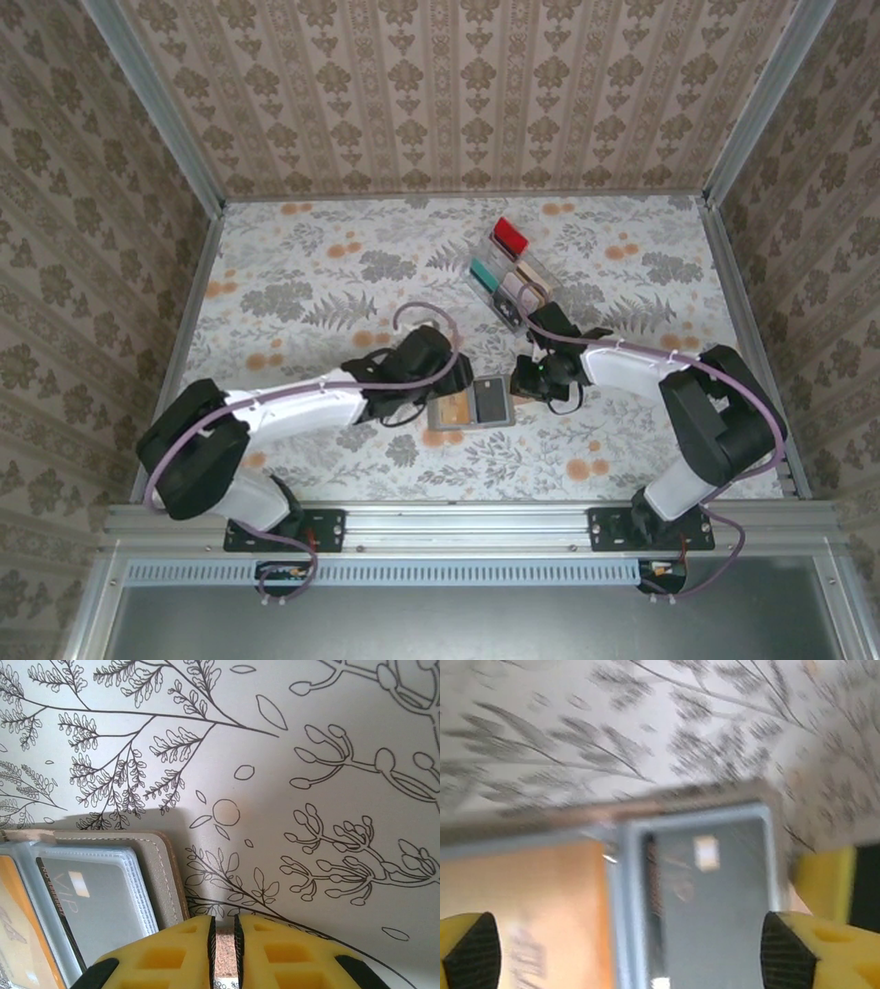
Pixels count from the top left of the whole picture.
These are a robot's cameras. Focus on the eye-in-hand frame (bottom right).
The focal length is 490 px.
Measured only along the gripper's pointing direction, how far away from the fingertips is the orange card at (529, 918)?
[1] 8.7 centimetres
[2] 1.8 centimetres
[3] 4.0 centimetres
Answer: [3] 4.0 centimetres
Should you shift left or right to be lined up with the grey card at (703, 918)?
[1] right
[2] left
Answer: [1] right
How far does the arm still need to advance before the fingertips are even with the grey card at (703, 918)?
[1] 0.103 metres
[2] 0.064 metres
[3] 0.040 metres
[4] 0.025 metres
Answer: [2] 0.064 metres
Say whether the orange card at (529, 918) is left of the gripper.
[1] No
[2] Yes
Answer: [2] Yes
